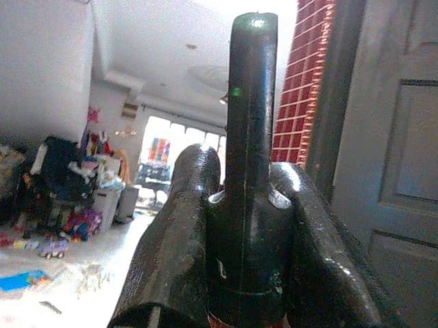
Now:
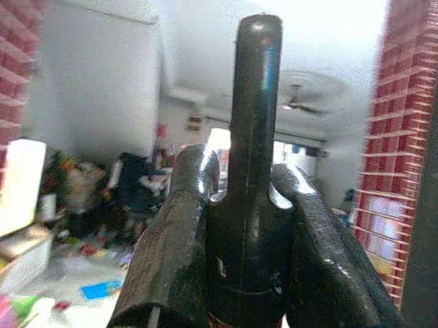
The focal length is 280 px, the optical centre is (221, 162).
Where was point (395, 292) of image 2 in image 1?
hidden
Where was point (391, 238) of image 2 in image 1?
hidden
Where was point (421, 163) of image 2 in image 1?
[305, 154]
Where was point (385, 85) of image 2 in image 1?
[287, 93]
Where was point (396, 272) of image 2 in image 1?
hidden
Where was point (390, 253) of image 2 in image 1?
hidden
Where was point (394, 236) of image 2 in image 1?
hidden
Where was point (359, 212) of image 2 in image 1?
hidden
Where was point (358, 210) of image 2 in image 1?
hidden
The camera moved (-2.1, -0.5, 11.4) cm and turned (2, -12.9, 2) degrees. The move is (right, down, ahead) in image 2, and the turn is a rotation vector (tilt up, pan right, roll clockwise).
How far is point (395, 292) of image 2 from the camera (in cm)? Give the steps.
Match in image 1: hidden, so can't triangulate
Depth by eye ~ 57.8 cm
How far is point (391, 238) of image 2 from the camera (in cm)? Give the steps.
Match in image 1: hidden, so can't triangulate
Depth by eye ~ 60.8 cm
